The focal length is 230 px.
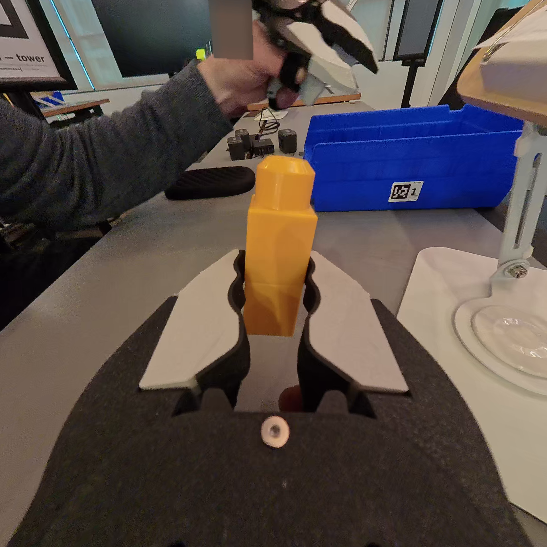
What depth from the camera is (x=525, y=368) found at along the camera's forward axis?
162mm

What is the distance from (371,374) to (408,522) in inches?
1.18

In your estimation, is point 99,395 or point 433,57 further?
point 433,57

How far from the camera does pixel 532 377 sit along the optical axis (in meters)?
0.160

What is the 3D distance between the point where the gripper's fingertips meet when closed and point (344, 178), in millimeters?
242

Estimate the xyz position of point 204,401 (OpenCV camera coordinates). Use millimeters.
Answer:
(-17, 32, 57)

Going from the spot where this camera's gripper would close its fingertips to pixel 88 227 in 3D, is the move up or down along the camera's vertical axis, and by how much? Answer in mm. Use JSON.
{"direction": "up", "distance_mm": 62}

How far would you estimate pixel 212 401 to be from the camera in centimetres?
5.7

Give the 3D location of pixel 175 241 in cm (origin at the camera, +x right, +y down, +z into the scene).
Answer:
(-14.7, -4.9, 34.6)

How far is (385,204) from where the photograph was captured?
1.151 feet

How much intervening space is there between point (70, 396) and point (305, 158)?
0.461 m

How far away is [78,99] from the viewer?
429.5 centimetres

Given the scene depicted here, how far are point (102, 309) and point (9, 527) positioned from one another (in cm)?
16.6

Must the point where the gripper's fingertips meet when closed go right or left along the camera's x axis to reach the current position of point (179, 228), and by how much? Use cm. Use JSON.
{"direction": "left", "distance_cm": 15.3}

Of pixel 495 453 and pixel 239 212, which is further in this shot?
pixel 239 212

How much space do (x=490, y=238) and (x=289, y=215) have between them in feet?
1.066

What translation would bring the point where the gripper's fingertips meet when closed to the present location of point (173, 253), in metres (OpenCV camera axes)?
(-0.141, -0.018, 0.179)

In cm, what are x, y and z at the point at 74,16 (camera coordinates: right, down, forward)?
(-316.3, -408.5, 364.2)

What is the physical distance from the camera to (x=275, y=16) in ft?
0.772

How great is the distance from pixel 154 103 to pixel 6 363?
33.0cm

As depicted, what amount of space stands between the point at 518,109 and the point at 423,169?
0.188 m

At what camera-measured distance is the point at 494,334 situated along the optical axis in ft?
0.598

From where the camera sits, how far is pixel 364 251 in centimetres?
29.1

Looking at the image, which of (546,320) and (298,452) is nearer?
(298,452)

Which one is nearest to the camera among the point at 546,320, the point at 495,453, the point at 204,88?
the point at 495,453

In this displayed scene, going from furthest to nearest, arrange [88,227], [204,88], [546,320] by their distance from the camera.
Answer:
1. [88,227]
2. [204,88]
3. [546,320]

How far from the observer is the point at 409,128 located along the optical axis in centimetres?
44.0
